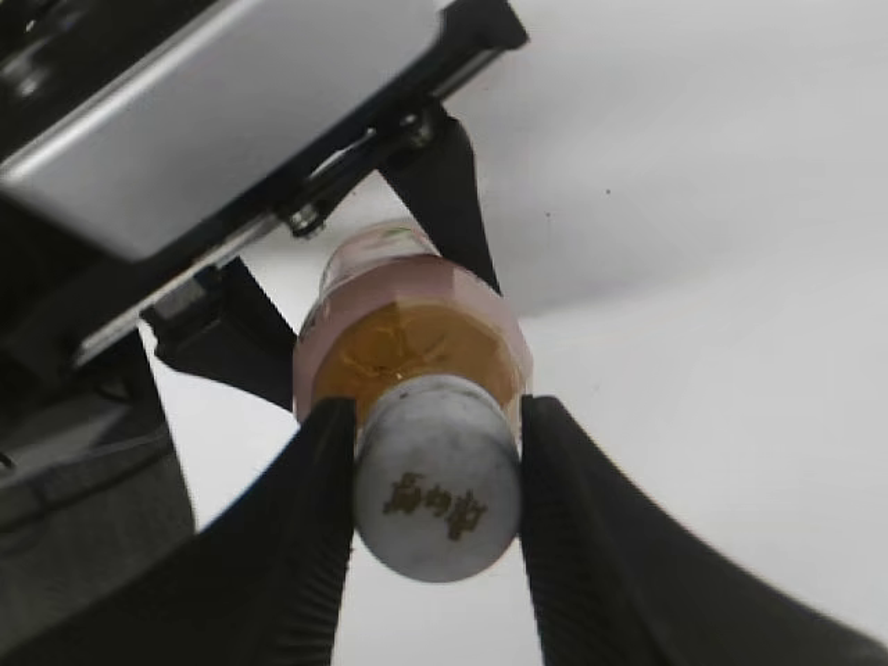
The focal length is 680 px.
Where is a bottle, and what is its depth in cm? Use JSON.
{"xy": [405, 333], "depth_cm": 14.9}
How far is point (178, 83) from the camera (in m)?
0.088
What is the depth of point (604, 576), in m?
0.069
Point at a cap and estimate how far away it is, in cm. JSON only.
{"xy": [436, 475], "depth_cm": 10.7}
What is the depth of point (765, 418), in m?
0.364
